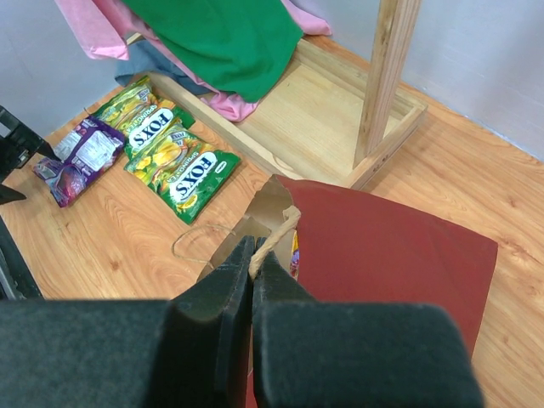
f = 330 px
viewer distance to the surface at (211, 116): 22.2 in.
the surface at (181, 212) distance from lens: 21.0 in.
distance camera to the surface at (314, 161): 21.8 in.
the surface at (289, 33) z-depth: 24.4 in.
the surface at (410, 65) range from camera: 22.4 in.
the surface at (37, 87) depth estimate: 25.7 in.
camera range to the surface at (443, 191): 19.8 in.
